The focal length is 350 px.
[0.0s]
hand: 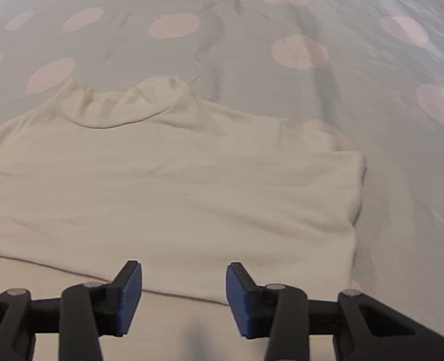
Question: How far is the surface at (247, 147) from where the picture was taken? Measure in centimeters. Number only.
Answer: 33.1

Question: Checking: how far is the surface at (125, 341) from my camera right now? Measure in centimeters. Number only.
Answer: 23.9

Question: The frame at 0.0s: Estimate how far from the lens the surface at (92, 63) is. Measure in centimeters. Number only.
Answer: 43.1

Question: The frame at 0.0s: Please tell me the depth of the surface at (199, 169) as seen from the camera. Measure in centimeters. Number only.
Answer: 32.1

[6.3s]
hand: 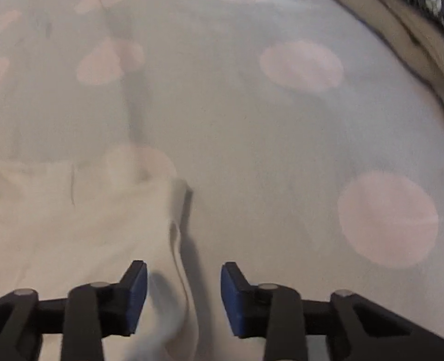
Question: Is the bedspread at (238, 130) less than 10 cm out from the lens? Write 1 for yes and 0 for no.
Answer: 0

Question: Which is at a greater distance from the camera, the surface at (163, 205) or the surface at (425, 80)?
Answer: surface at (425, 80)

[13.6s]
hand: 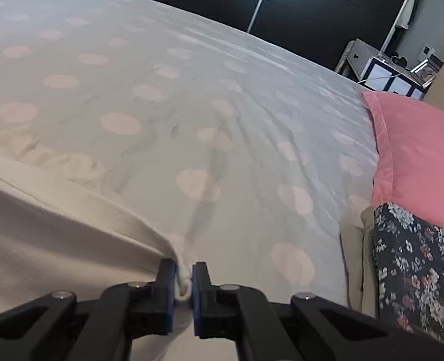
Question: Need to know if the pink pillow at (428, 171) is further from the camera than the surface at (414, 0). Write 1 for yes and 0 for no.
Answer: 0

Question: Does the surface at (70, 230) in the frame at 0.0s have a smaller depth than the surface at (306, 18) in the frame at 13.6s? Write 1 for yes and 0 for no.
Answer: 1

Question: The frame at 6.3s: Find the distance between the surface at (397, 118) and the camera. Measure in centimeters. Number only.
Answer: 25.4

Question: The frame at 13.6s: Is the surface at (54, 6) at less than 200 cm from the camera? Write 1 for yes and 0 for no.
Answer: 1

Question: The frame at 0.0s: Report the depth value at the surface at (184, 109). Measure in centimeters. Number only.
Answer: 35.7

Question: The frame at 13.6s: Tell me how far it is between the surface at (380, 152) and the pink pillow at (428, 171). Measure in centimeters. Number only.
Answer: 20.4

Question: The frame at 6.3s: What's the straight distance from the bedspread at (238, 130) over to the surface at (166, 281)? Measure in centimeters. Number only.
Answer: 13.0

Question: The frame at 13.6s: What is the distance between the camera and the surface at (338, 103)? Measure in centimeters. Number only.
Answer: 116.1

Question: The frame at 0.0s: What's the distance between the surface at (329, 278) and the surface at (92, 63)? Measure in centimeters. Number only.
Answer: 39.1

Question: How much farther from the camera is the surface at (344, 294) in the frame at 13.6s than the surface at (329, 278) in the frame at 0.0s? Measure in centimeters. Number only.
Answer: 22.7

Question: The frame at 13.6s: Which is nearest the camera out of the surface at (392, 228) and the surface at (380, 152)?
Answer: surface at (392, 228)

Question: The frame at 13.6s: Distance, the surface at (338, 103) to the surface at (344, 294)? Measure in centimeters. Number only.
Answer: 84.0

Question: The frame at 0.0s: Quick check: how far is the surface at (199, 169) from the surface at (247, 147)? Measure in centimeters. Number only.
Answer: 5.1

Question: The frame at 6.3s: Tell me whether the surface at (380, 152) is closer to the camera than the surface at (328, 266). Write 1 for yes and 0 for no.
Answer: 0

